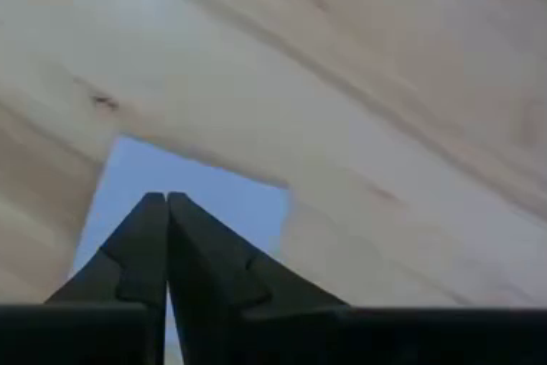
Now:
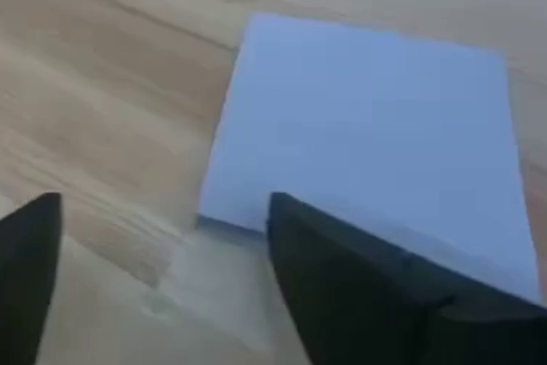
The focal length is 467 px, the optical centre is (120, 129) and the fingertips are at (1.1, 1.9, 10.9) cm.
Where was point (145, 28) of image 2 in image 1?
[31, 137]
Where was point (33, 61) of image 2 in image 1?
out of view
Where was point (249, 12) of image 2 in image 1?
[116, 132]
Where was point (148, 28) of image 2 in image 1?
[34, 137]
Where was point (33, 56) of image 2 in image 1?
out of view
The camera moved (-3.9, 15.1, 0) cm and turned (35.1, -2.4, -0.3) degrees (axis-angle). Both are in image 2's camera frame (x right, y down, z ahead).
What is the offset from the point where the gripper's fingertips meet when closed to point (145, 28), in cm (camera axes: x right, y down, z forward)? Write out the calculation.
In image 1: (31, 137)
Lens distortion: small
Corrected for the turn = (31, 137) rotated by (-35.1, 2.4, 0.3) degrees = (32, 467)
Shift in y = 467 - 28 = 439 px
Pixels from centre = 467 - 129 = 338 px
Depth = (focal length · move down - pixels from centre · move ahead) / shift = (467 · 15.1 - 338 · 0) / 439 = (7051.7 - 0) / 439 = 7051.7 / 439 = 16.1 cm
Right of the camera = (x - centre x) · depth / focal length = (145 - 120) · 16.1 / 467 = 0.9 cm
Down from the camera = (y - centre y) · depth / focal length = (28 - 129) · 16.1 / 467 = -3.5 cm
Offset = (right, down, depth) - fingertips = (0.9, -3.5, 16.1) - (1.1, 1.9, 10.9) = (-0.2, -5.4, 5.2) cm
Would the fingertips close on that exact spot? no
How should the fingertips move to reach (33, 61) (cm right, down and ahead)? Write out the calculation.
In image 1: out of view, so can't triangulate
Estimated depth ≈ 15.7 cm
Right of the camera = (x - centre x) · depth / focal length = (33 - 120) · 15.7 / 467 = -2.9 cm
Down from the camera = (y - centre y) · depth / focal length = (61 - 129) · 15.7 / 467 = -2.3 cm
Offset = (right, down, depth) - fingertips = (-2.9, -2.3, 15.7) - (1.1, 1.9, 10.9) = (-4.0, -4.2, 4.8) cm
Would the fingertips close on that exact spot? no
